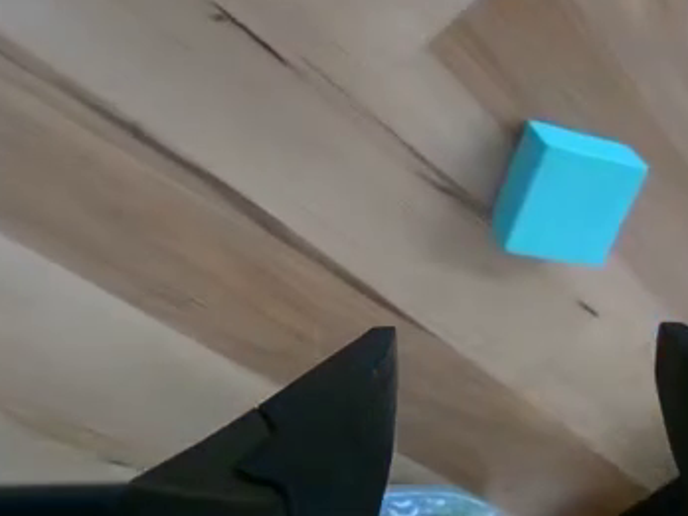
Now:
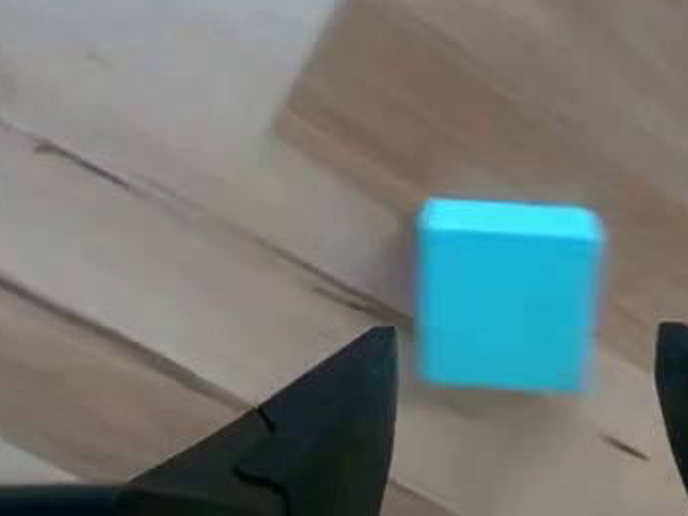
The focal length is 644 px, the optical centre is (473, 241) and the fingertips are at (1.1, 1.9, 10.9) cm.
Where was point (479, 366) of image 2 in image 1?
[544, 242]
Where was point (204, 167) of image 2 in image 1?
[362, 62]
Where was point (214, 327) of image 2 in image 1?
[320, 192]
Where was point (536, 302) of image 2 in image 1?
[598, 204]
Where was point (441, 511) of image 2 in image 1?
[445, 346]
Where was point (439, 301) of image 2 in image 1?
[533, 197]
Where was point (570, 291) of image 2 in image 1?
[616, 201]
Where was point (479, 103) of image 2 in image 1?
[584, 59]
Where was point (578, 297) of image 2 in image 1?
[620, 205]
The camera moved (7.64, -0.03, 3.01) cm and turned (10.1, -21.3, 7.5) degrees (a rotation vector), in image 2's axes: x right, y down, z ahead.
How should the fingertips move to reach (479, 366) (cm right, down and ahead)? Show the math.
Same point in image 1: (544, 242)
Lens distortion: small
Corrected for the turn = (544, 242) rotated by (-10.1, 21.3, -7.5) degrees = (820, 337)
Shift in x = 820 − 479 = 341 px
Pixels from centre = 820 − 473 = 347 px
Depth = (focal length × move right − pixels from centre × move ahead) ÷ shift = (644 × 7.64 − 347 × 3.01) ÷ 341 = (4920.16 − 1044.47) ÷ 341 = 3875.69 ÷ 341 = 11.4 cm
Right of the camera = (x − centre x) × depth ÷ focal length = (479 − 473) × 11.4 ÷ 644 = 0.1 cm
Down from the camera = (y − centre y) × depth ÷ focal length = (366 − 241) × 11.4 ÷ 644 = 2.2 cm
From the fingertips = (right, down, depth) − fingertips = (0.1, 2.2, 11.4) − (1.1, 1.9, 10.9) = (-1.0, 0.3, 0.5) cm
Between the fingers? yes
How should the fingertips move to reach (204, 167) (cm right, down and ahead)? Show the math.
Same point in image 1: (362, 62)
Lens distortion: small
Corrected for the turn = (362, 62) rotated by (-10.1, 21.3, -7.5) degrees = (589, 180)
Shift in x = 589 − 204 = 385 px
Pixels from centre = 589 − 473 = 116 px
Depth = (focal length × move right − pixels from centre × move ahead) ÷ shift = (644 × 7.64 − 116 × 3.01) ÷ 385 = (4920.16 − 349.16) ÷ 385 = 4571 ÷ 385 = 11.9 cm
Right of the camera = (x − centre x) × depth ÷ focal length = (204 − 473) × 11.9 ÷ 644 = -5.0 cm
Down from the camera = (y − centre y) × depth ÷ focal length = (167 − 241) × 11.9 ÷ 644 = -1.4 cm
From the fingertips = (right, down, depth) − fingertips = (-5.0, -1.4, 11.9) − (1.1, 1.9, 10.9) = (-6.1, -3.3, 1.0) cm
Between the fingers? no
